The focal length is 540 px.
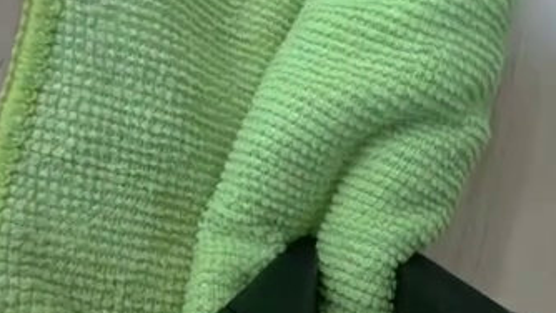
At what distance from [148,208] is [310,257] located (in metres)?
0.032

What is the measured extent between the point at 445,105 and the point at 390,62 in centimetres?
1.3

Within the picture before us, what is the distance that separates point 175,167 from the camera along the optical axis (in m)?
0.104

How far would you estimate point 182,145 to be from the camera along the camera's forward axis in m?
0.105

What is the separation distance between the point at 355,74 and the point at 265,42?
1.01 inches

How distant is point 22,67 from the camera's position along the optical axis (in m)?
0.098

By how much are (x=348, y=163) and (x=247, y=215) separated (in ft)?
0.068

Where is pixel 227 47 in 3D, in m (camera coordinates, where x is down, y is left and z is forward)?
(-0.022, 0.010, 0.112)

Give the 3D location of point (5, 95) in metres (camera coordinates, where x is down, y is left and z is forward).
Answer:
(-0.011, 0.047, 0.097)

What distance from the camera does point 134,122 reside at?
0.102 meters

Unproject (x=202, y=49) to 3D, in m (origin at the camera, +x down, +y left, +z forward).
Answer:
(-0.021, 0.015, 0.109)

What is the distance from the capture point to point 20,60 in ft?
0.321

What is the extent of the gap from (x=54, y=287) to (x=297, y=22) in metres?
0.066

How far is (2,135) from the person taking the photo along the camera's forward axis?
95 millimetres

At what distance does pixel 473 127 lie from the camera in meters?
0.097

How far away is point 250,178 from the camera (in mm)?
97

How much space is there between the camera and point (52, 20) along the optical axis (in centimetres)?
9.9
